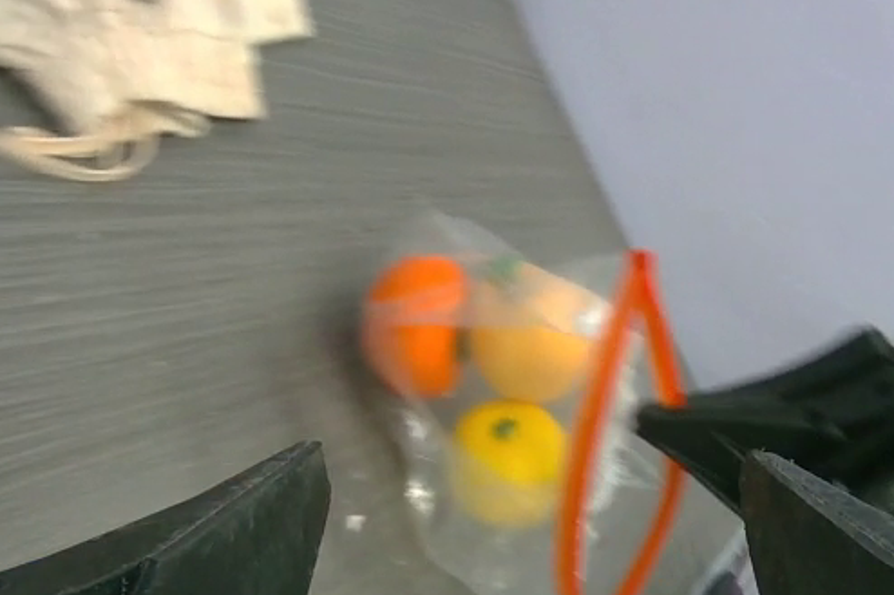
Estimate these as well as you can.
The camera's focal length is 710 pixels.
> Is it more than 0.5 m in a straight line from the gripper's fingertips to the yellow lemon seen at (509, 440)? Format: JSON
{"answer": false}
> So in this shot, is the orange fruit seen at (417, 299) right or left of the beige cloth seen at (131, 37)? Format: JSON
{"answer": "right"}
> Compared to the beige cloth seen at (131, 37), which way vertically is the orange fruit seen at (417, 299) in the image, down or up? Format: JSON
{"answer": "down"}
